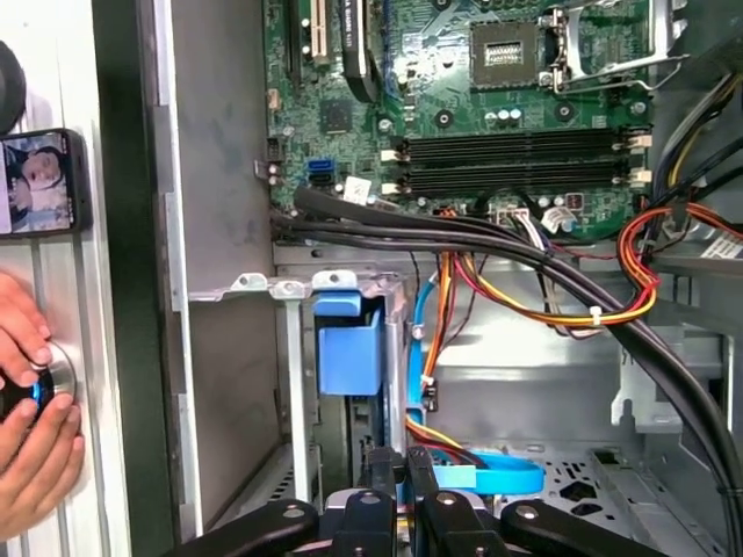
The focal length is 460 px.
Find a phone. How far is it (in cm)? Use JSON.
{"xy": [42, 163], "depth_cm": 35.1}
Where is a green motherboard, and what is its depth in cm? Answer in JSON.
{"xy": [466, 109], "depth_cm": 29.6}
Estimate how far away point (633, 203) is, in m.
0.28
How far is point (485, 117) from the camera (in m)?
0.29
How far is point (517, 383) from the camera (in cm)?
32.1
